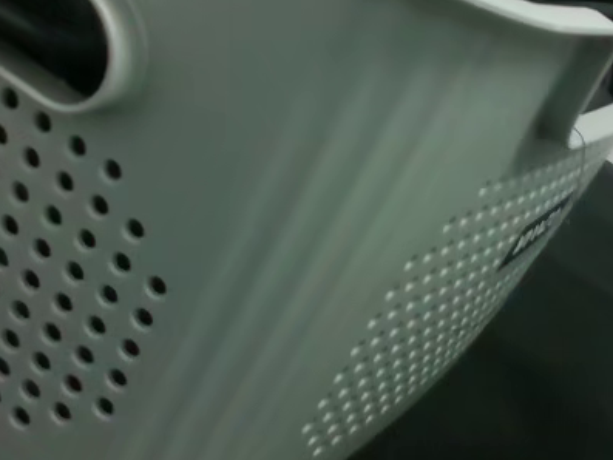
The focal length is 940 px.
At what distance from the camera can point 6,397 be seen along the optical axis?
249mm

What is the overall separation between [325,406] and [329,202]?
0.09m

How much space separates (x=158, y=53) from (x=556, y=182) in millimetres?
160

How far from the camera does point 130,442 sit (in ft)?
0.78

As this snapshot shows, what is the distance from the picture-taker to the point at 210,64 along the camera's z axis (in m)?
0.19

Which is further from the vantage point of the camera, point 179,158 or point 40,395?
point 40,395

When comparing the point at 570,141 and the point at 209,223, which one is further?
the point at 570,141

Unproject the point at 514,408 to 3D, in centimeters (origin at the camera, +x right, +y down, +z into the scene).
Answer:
(9.2, 7.9, 41.5)

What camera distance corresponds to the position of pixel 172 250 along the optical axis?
0.21m

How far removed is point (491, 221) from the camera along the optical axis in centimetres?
26.8

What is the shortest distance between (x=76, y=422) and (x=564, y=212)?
0.687 feet

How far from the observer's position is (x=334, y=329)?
22.8 cm

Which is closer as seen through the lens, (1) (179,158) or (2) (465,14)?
(2) (465,14)

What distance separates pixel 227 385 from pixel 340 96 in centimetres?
8.0

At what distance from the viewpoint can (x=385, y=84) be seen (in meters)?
0.18

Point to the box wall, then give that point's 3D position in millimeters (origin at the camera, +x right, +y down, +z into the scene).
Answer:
(243, 246), at (-14, 3, 202)

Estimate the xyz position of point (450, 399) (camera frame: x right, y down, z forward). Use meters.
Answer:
(0.061, 0.072, 0.398)

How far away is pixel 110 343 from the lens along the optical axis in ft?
0.74
